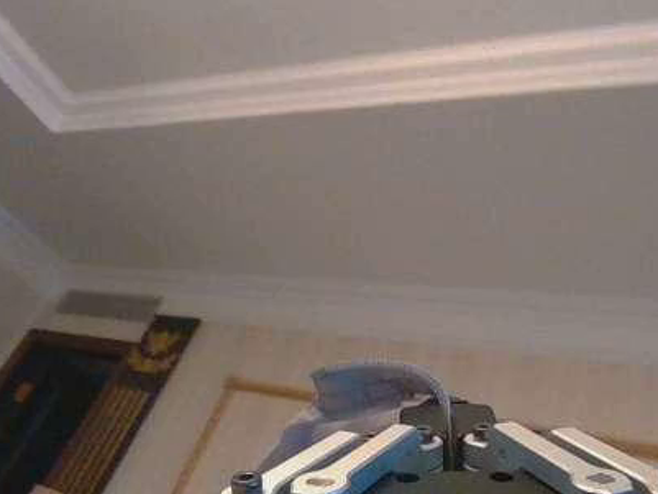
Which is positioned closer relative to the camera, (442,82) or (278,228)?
(442,82)

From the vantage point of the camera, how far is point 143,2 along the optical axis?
87.11 inches

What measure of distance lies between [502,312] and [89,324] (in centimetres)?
226.1

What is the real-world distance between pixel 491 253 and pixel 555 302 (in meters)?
0.322

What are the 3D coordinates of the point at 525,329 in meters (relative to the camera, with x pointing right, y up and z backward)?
(0.748, -0.311, -2.378)

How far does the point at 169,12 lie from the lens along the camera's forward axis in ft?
7.230

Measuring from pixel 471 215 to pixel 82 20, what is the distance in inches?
60.08

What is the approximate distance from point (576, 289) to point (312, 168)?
3.498ft

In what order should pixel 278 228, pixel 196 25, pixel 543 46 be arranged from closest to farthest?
pixel 543 46
pixel 196 25
pixel 278 228

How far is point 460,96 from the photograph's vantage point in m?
1.841

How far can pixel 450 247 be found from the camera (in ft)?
7.885

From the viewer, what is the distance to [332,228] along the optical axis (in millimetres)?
2605

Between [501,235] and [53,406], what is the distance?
8.735 ft

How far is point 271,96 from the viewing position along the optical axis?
2248 millimetres

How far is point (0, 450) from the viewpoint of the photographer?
351.7cm

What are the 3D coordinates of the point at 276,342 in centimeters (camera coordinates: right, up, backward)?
(-22.7, -42.5, -291.7)

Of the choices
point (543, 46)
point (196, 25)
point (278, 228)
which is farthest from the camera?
point (278, 228)

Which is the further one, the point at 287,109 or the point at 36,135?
the point at 36,135

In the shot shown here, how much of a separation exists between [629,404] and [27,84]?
2563 mm

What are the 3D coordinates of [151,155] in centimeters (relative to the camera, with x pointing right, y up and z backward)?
(-69.6, 36.5, -268.2)

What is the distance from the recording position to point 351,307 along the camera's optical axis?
2839mm

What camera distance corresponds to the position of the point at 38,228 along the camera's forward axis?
3708mm
